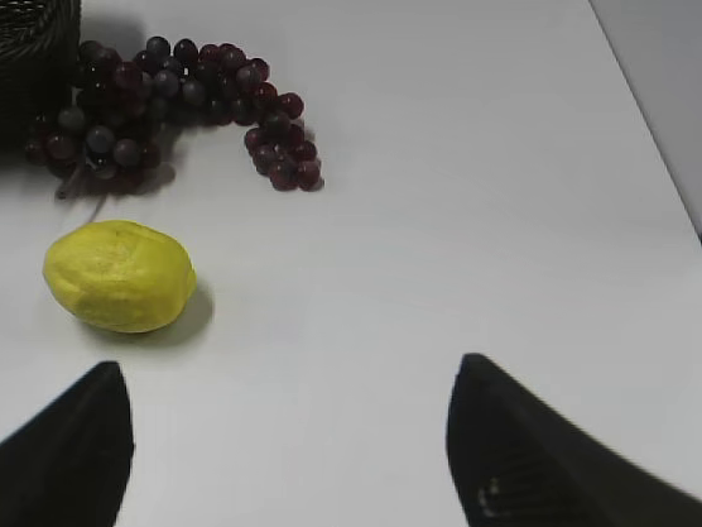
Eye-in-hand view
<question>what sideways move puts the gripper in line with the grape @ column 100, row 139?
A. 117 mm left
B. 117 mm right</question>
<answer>A</answer>
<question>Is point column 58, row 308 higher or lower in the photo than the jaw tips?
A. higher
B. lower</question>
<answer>A</answer>
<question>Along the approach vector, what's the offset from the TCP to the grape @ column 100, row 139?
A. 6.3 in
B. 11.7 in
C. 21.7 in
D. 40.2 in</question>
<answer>B</answer>
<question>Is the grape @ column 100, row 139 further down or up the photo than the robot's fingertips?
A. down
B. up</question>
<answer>B</answer>
